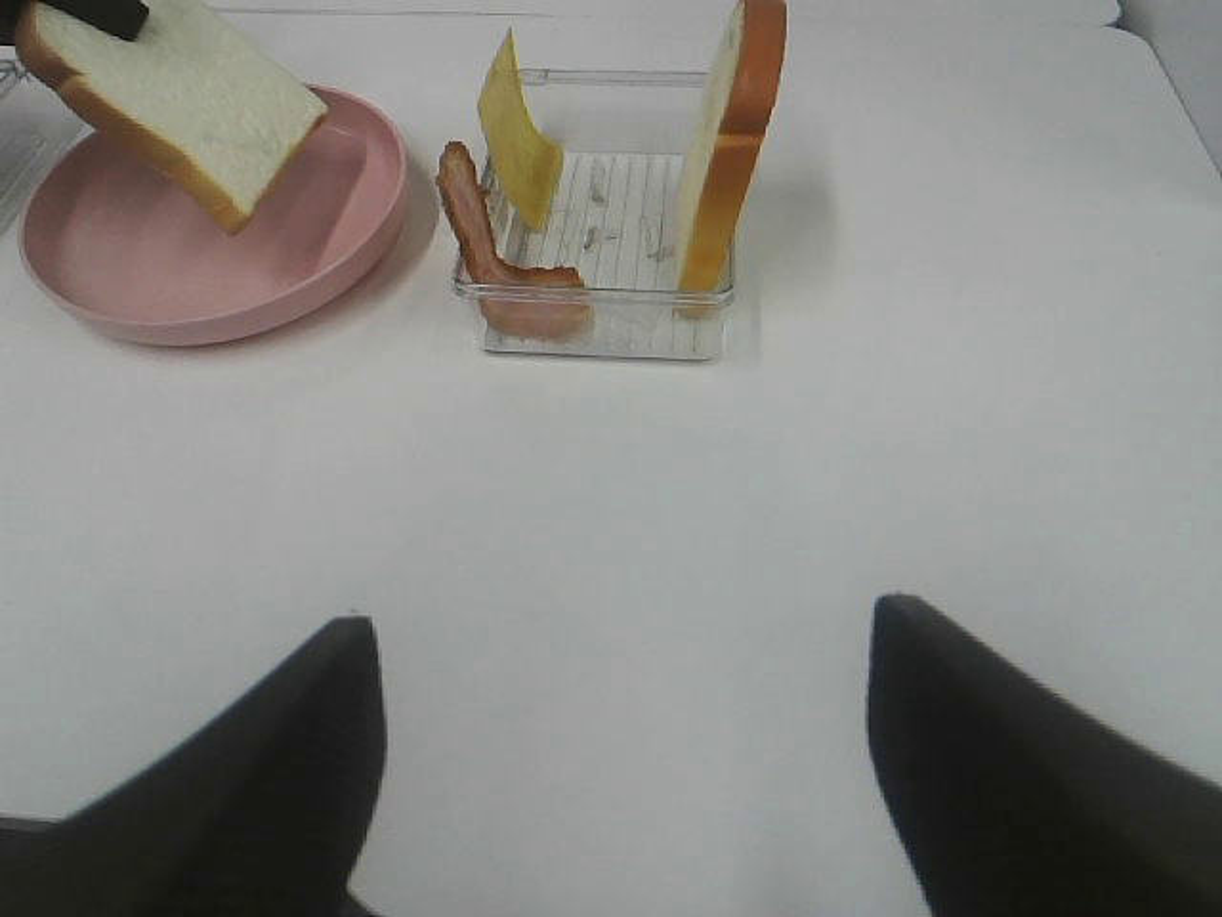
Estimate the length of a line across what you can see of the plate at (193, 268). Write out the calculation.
Real size ≈ 19.4 cm
Opposite edges: (27, 267), (406, 186)
Apparent size = sqrt((406 - 27)^2 + (267 - 186)^2) = 388 px
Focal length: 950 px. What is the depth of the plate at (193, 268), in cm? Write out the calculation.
Depth = focal length * real size / apparent size = 950 * 19.4 / 388 = 47.5 cm
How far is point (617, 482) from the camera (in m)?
0.428
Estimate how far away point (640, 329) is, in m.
0.462
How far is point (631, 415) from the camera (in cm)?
45.3
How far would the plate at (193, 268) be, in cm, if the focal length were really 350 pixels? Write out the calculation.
Depth = focal length * real size / apparent size = 350 * 19.4 / 388 = 17.5 cm
